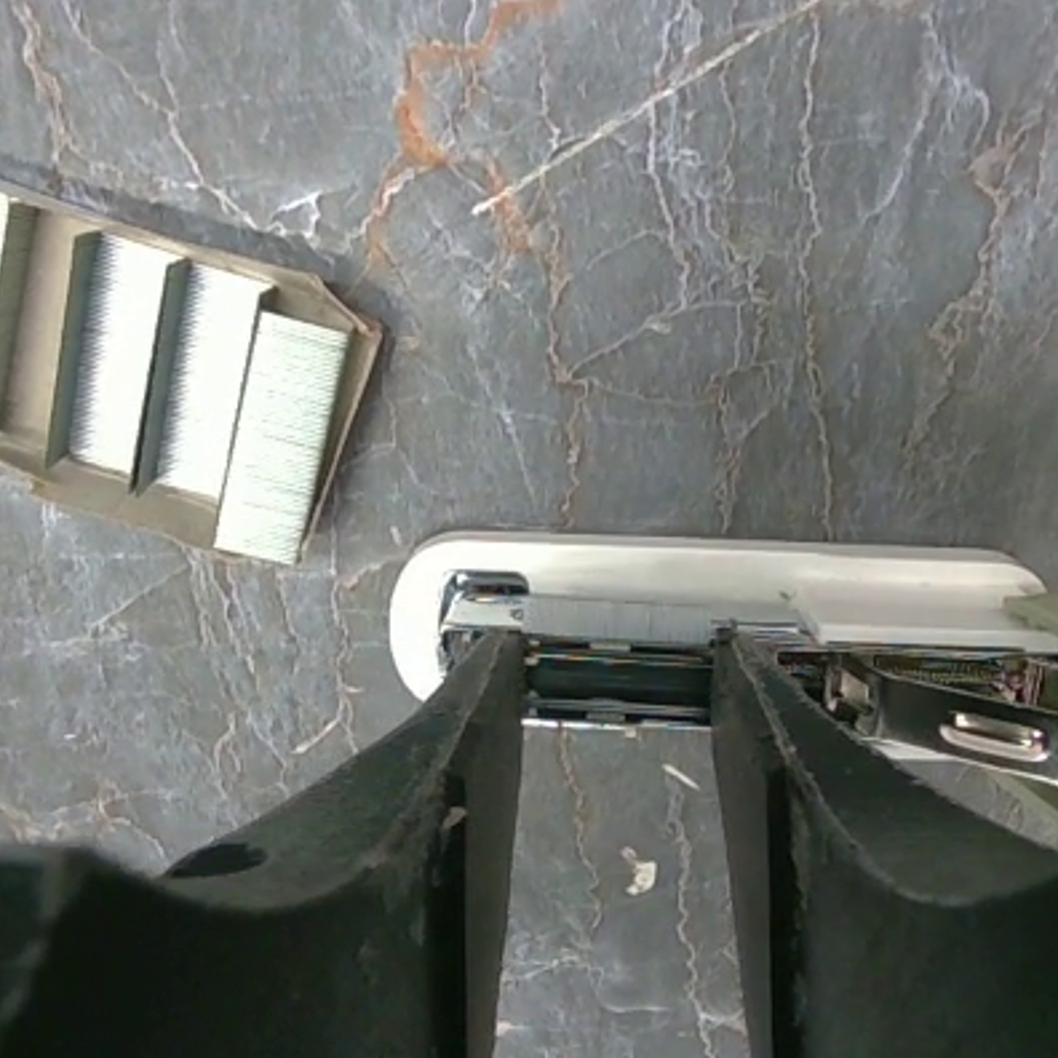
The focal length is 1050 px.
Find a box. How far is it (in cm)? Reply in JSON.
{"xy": [76, 351], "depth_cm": 14.9}
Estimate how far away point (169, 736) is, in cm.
17.9
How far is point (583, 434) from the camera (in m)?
0.16
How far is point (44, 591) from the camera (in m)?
0.17
